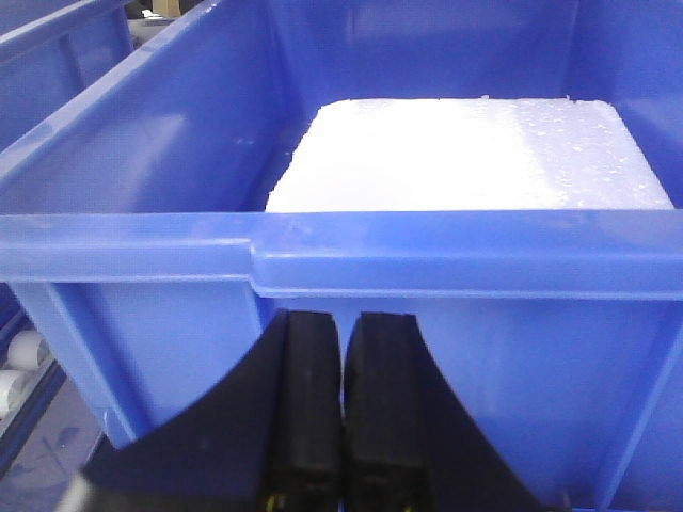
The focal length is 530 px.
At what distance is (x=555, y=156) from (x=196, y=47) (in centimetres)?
26.1

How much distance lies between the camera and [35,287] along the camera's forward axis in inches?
6.44

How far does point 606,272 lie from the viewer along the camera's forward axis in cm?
13.6

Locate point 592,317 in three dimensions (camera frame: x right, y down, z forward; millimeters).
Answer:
(79, 25, 159)

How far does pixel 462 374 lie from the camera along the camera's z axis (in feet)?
0.577

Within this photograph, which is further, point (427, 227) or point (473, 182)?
point (473, 182)

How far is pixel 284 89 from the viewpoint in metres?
0.580

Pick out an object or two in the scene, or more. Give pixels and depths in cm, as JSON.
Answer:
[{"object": "blue crate", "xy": [427, 319], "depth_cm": 16.0}, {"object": "white foam block", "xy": [470, 155], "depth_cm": 37.6}]

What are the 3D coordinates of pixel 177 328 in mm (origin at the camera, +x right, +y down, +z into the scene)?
(-52, 33, 181)

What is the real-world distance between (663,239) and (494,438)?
120 millimetres

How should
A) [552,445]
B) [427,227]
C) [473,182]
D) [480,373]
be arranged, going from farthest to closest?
[473,182], [552,445], [480,373], [427,227]

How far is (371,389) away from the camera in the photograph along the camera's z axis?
0.085 metres

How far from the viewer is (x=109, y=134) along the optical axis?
0.250 meters

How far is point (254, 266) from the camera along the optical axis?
147 millimetres

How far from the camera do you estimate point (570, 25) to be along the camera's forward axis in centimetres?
52.9

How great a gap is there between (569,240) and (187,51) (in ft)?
0.966

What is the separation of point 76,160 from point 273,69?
1.210 feet

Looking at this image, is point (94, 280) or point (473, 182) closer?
point (94, 280)
